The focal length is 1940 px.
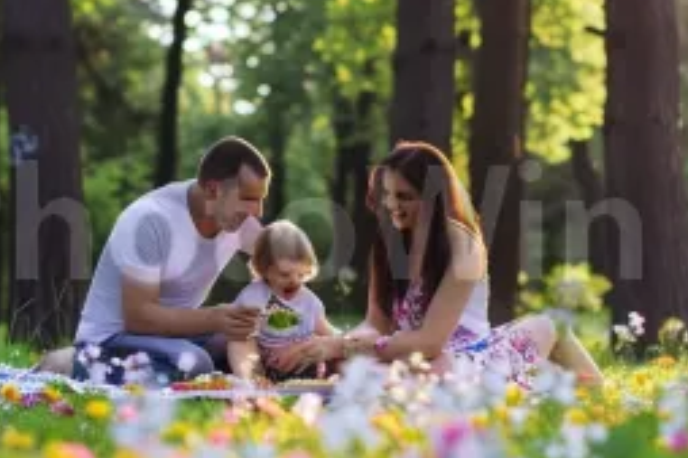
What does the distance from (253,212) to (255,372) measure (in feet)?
2.63

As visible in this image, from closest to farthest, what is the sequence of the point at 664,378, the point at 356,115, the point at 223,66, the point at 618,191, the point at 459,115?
the point at 664,378 < the point at 618,191 < the point at 459,115 < the point at 356,115 < the point at 223,66

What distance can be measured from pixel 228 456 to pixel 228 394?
378 centimetres

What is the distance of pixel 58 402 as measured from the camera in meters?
7.03

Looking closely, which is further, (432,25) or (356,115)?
(356,115)

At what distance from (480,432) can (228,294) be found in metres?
29.7

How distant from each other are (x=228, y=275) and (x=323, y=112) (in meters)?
3.43

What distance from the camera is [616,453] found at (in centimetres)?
386

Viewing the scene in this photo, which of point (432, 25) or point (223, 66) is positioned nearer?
point (432, 25)

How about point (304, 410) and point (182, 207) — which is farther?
point (182, 207)

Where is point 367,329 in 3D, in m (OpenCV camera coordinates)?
(0.11, 0.49, 9.51)

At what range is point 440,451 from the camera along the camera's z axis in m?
3.46

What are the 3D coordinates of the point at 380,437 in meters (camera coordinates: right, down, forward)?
(0.07, 0.42, 3.92)

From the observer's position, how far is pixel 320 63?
32.5 metres

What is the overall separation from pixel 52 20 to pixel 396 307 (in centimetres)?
512

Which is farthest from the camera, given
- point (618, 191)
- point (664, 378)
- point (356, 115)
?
point (356, 115)

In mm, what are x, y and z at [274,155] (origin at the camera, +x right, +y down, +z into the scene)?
(-1257, -1330, 35192)

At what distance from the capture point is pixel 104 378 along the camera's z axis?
9.37 metres

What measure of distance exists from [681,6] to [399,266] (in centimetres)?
3102

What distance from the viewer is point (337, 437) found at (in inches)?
149

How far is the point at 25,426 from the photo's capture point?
6470mm

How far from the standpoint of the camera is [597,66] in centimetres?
2763

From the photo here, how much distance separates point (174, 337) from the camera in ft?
31.3
